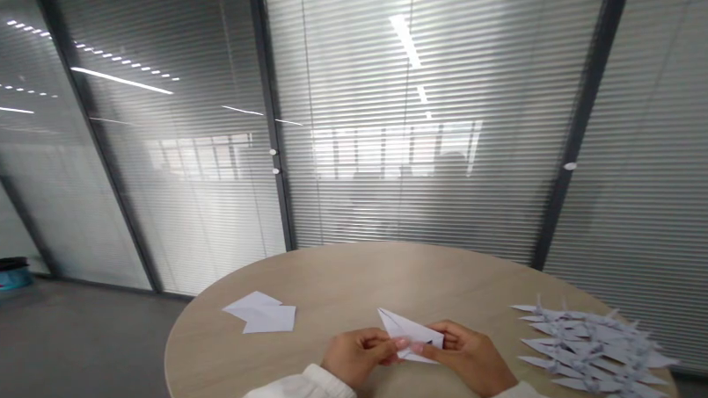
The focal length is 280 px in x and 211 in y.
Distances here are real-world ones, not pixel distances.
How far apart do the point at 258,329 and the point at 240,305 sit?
105 mm

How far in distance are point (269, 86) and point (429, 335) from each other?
1323 millimetres

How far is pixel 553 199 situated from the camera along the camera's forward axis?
3.435ft

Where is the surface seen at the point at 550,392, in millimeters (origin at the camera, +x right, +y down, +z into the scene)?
(251, 325, 310)

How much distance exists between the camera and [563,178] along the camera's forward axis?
1.042 m

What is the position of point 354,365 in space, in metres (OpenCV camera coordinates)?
(0.001, 0.243, 0.270)

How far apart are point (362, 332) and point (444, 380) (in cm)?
15.3

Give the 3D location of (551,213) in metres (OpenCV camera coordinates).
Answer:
(0.722, 0.076, 1.061)

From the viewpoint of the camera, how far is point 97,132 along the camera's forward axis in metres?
1.626

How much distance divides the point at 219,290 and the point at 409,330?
0.475m

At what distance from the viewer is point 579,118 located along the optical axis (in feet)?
3.297

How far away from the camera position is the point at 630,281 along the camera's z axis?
1016mm

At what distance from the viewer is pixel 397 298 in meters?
0.563

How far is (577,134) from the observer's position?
1012 millimetres

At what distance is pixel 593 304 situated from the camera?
0.503 metres

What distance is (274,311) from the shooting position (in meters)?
0.501

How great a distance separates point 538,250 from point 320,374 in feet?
3.667
